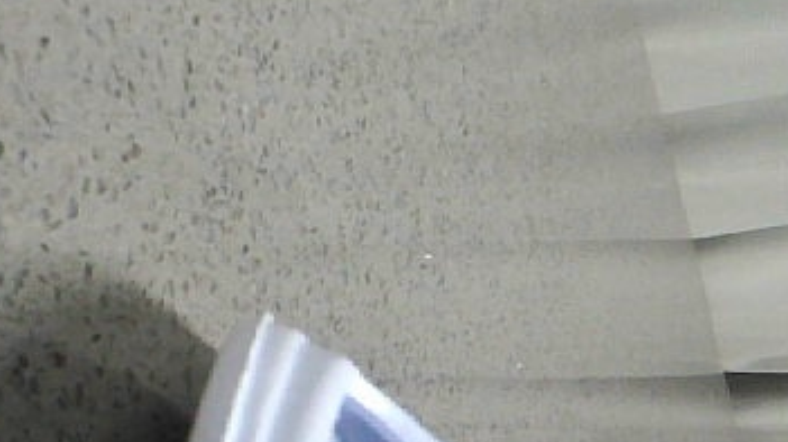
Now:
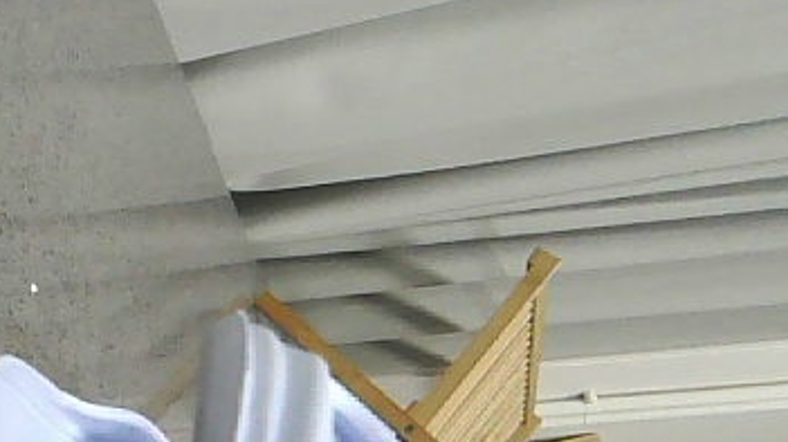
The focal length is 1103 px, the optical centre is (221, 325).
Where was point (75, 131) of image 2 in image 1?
[608, 319]
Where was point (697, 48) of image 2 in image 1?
out of view
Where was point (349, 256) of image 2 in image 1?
out of view
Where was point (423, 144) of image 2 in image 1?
out of view
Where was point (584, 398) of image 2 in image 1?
out of view
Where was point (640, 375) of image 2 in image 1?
out of view
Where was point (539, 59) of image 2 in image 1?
out of view
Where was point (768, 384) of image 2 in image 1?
out of view
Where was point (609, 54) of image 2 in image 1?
out of view
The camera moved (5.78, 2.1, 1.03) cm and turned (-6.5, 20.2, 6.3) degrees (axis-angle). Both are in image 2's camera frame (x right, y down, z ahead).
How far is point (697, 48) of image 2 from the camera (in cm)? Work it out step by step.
Match in image 1: out of view, so can't triangulate
Estimated depth ≈ 80.3 cm
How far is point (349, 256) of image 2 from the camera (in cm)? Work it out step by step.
Match in image 1: out of view, so can't triangulate
Estimated depth ≈ 111.5 cm
